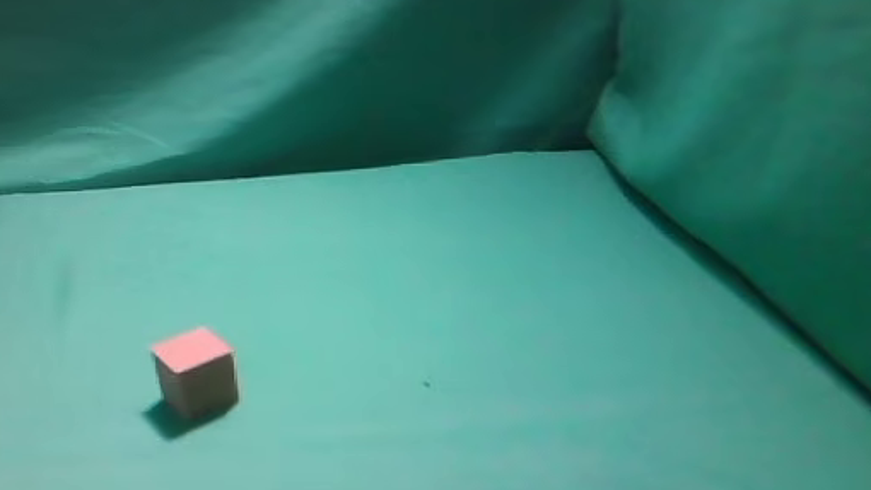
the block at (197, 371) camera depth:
39.9 centimeters.
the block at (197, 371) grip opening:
3.8 centimeters.
